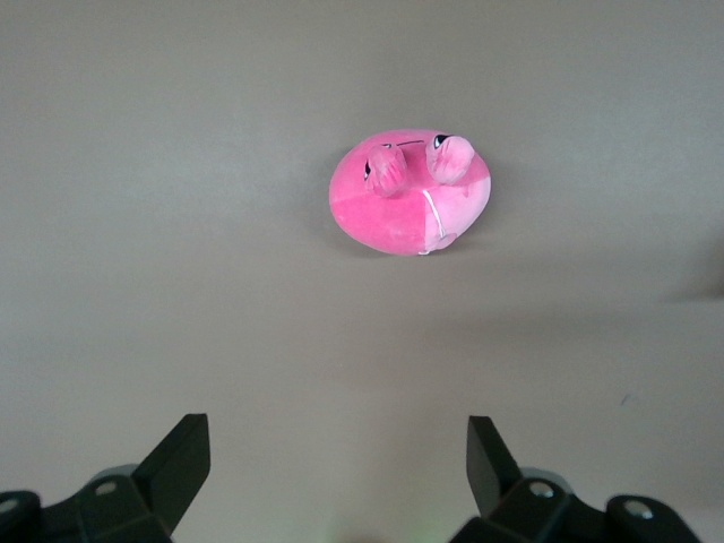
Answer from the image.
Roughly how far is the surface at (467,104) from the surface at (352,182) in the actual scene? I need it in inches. 8 inches
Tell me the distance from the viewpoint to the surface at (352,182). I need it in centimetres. 49 centimetres
